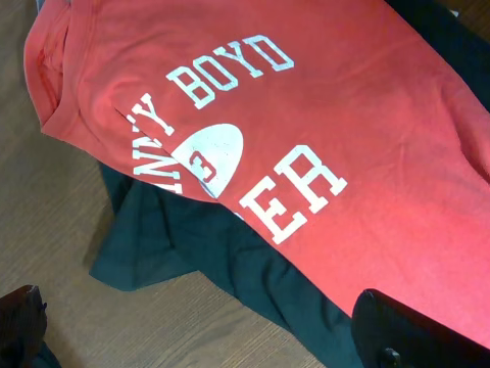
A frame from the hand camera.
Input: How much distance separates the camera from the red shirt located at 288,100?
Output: 27.4 centimetres
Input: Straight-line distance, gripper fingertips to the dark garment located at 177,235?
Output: 21.2 centimetres
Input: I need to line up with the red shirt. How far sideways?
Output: 7.3 centimetres right
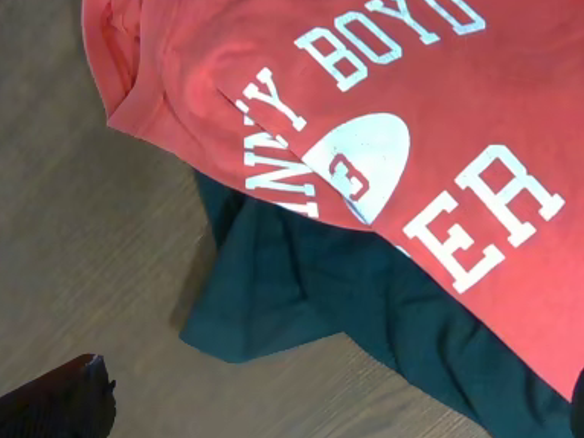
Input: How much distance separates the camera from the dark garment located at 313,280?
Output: 30.5 centimetres
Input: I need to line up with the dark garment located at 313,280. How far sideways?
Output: 1.9 centimetres left
